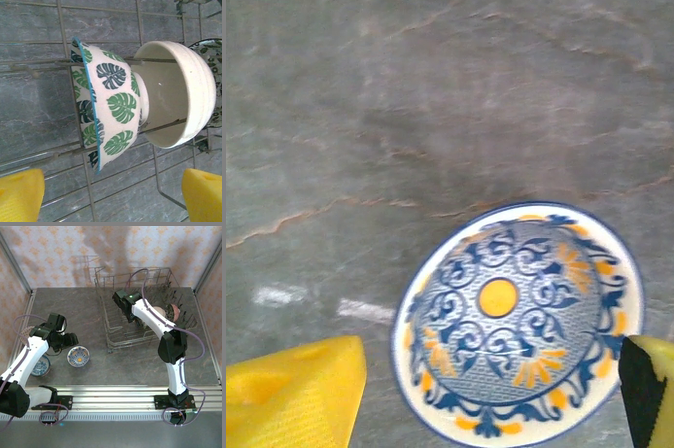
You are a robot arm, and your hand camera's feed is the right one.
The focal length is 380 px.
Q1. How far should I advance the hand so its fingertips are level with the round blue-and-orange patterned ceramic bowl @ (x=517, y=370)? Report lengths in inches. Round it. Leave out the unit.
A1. 3

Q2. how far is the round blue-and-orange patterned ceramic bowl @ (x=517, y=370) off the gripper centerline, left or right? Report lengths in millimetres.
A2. right 17

